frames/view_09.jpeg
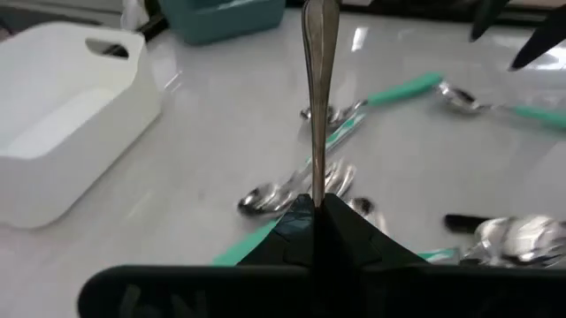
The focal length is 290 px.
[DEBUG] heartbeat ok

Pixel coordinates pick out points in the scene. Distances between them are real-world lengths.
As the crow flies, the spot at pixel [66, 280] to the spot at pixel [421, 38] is 528 mm.
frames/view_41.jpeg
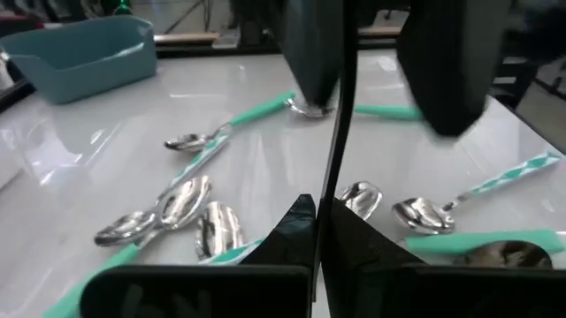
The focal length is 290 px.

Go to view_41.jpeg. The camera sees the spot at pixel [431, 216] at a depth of 236 mm.
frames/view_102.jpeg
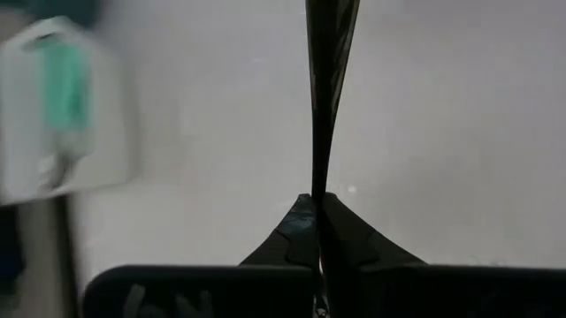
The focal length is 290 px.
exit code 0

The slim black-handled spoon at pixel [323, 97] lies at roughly 82 mm from the camera.
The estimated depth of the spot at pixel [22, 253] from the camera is 426 mm.
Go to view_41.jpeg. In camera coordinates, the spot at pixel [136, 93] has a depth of 462 mm.
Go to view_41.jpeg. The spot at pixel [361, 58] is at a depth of 540 mm.
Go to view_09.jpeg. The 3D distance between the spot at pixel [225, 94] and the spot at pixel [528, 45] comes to 299 mm.
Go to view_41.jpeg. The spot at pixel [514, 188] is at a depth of 276 mm.
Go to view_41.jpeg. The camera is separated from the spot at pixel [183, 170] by 295 mm.
